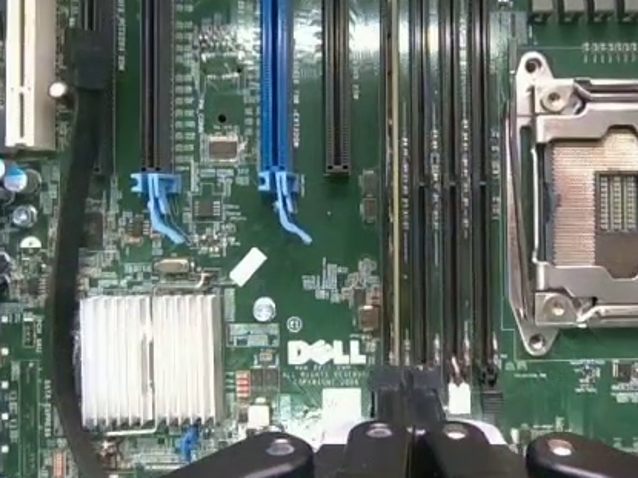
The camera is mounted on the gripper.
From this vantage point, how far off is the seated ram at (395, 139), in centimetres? 20.2 cm or so.
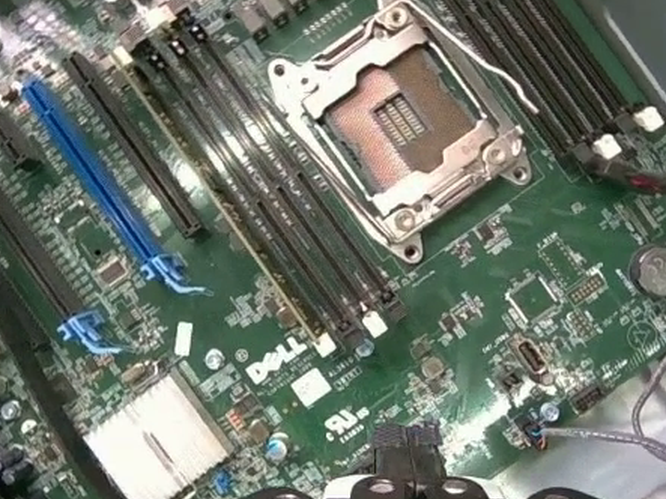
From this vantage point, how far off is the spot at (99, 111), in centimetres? 24.8 cm or so.
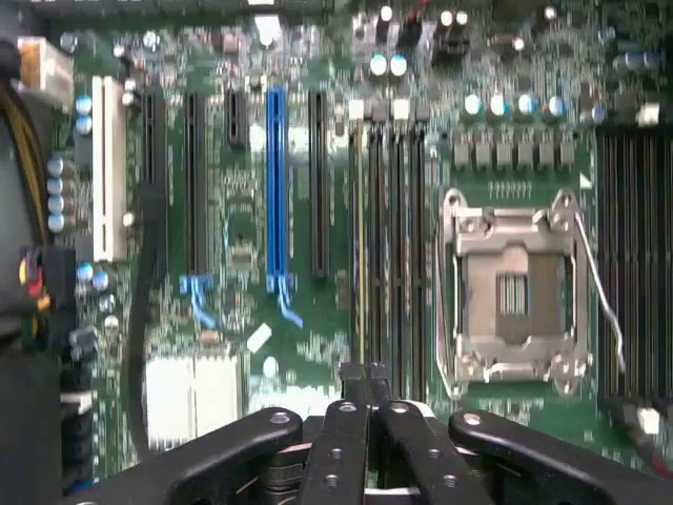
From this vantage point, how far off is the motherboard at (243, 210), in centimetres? 20.7 cm or so.
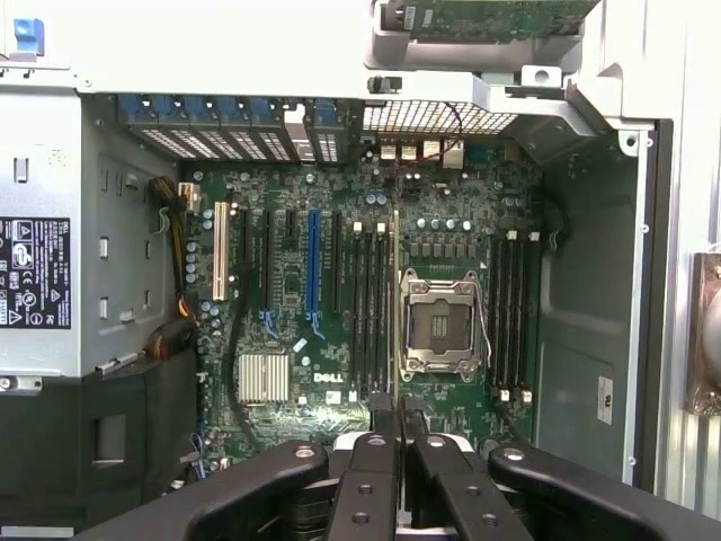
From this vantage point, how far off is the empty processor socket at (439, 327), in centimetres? 40.3 cm or so.
